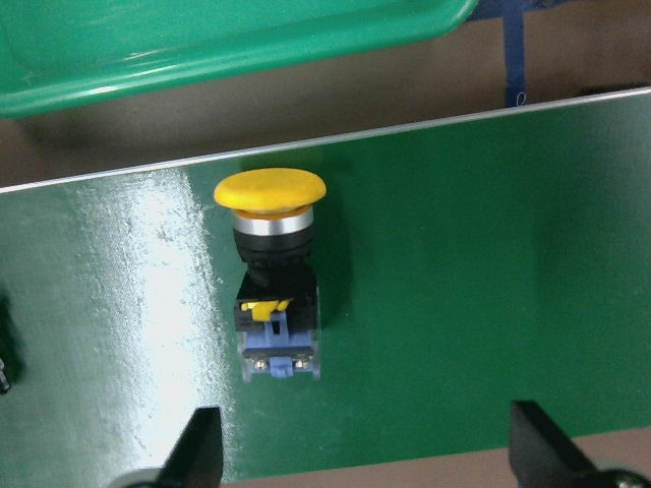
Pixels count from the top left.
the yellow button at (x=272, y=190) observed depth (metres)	0.16
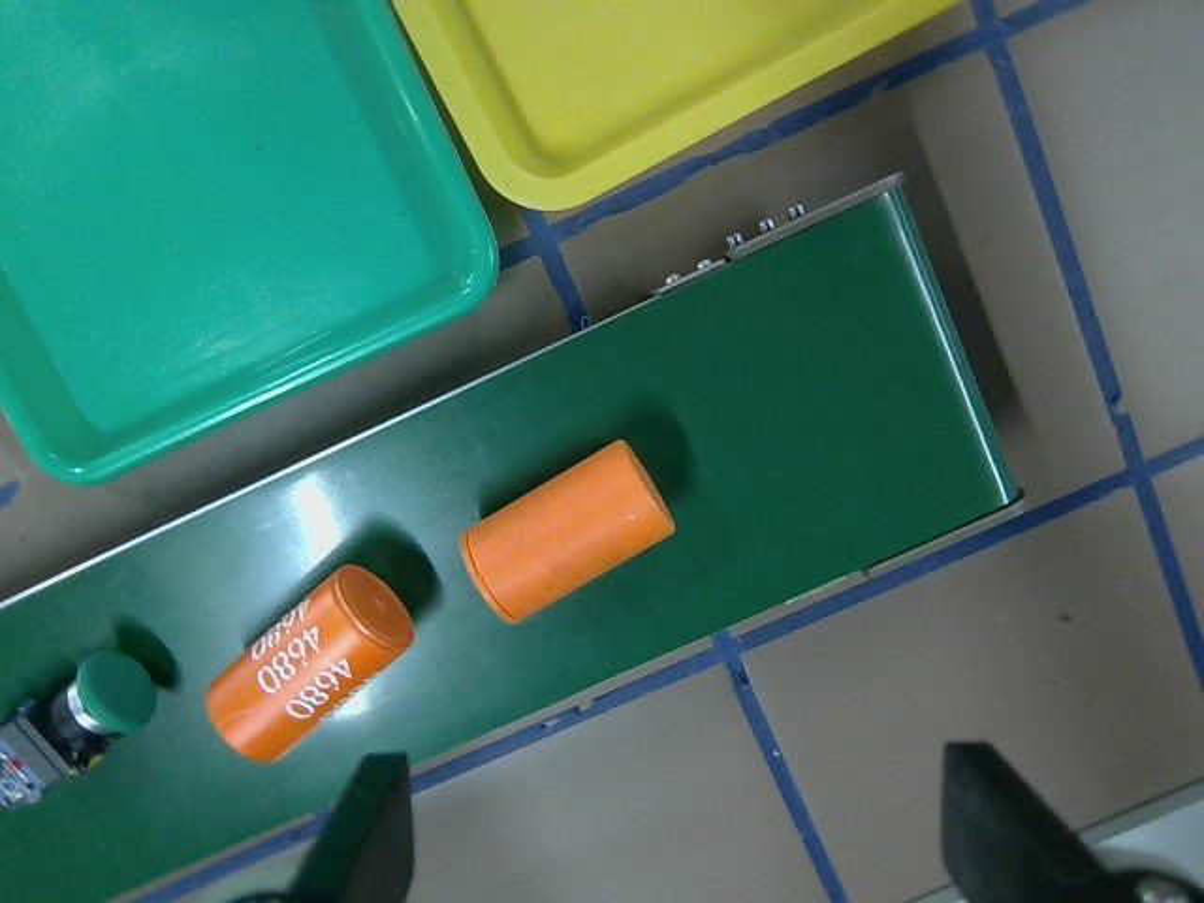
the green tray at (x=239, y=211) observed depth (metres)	0.43
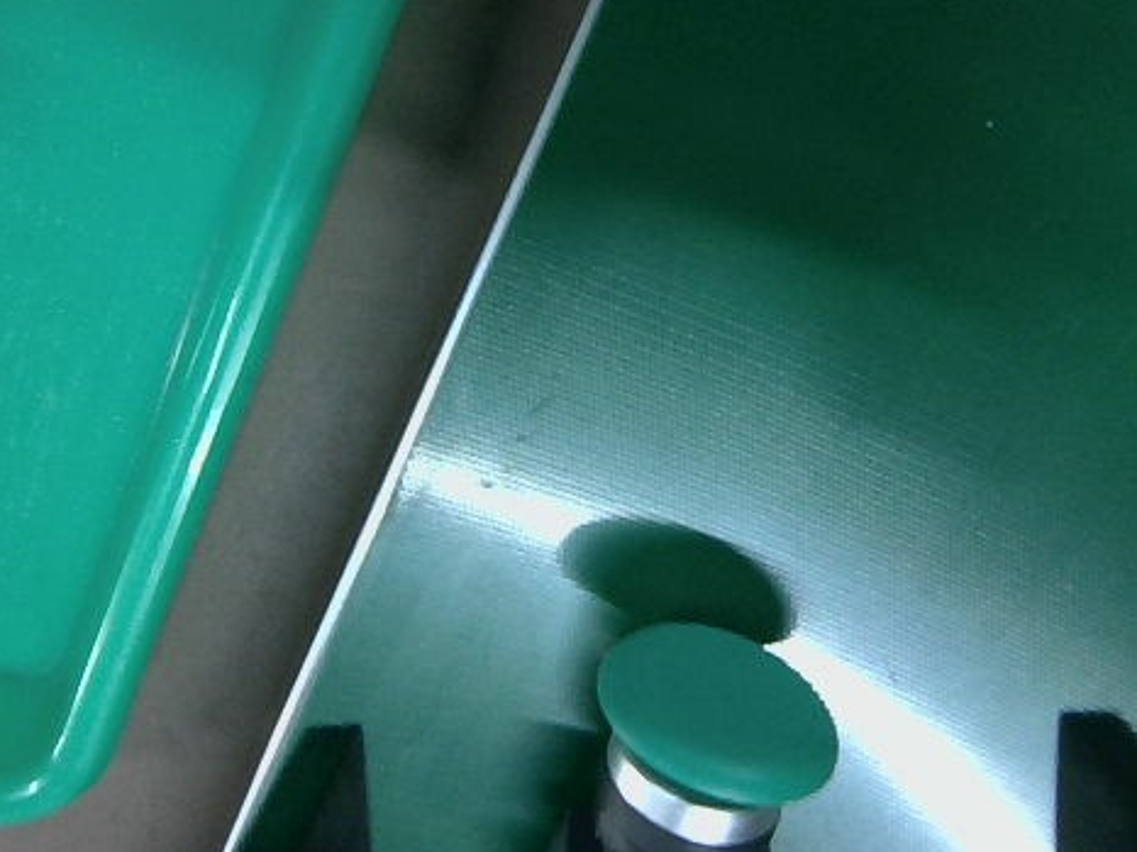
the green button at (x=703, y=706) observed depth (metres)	0.17
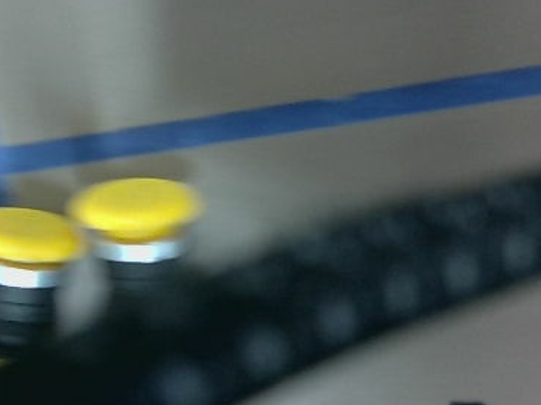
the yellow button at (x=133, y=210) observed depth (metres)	0.23
